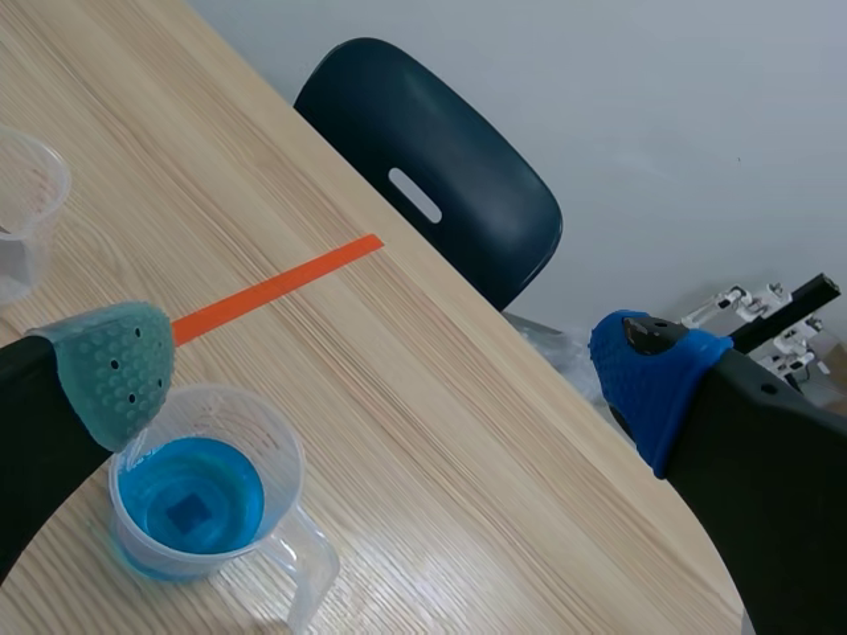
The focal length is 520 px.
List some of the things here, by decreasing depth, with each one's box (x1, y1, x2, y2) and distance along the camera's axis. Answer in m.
1. clear plastic bag: [504, 314, 602, 405]; 1.830 m
2. dark blue plastic chair: [295, 38, 562, 310]; 0.737 m
3. orange tape strip: [172, 234, 384, 347]; 0.394 m
4. clear plastic measuring cup: [0, 126, 70, 304]; 0.334 m
5. clear plastic measuring cup: [110, 385, 339, 632]; 0.305 m

